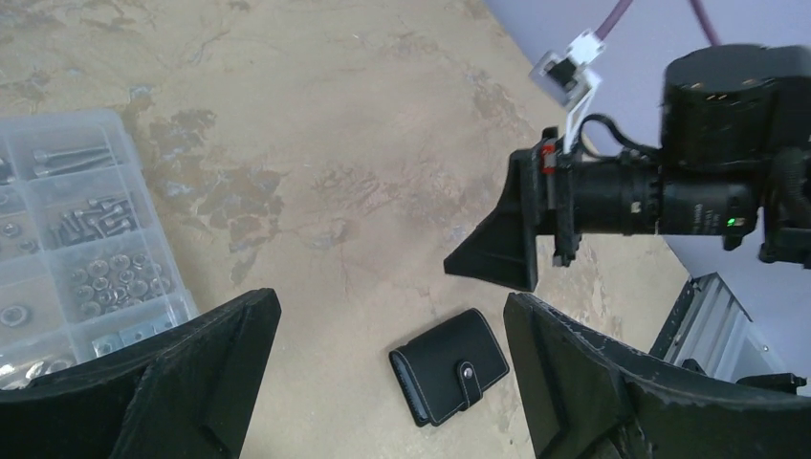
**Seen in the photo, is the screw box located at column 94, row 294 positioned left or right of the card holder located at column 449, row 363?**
left

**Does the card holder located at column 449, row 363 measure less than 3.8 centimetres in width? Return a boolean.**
False

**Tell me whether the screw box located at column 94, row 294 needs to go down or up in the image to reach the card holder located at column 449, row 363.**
down

